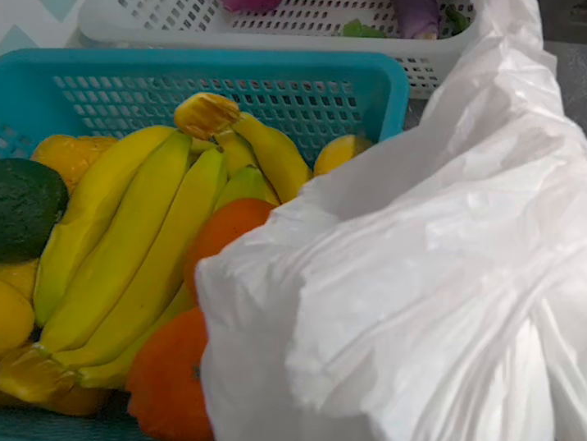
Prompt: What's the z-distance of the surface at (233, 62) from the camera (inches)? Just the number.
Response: 17.5

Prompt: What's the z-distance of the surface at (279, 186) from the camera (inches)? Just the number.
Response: 17.9

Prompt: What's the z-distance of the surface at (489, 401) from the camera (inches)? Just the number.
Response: 2.9

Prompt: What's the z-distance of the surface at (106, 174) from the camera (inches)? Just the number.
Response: 19.3

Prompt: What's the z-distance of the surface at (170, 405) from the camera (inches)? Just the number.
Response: 12.9

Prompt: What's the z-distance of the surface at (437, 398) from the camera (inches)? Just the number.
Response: 3.1

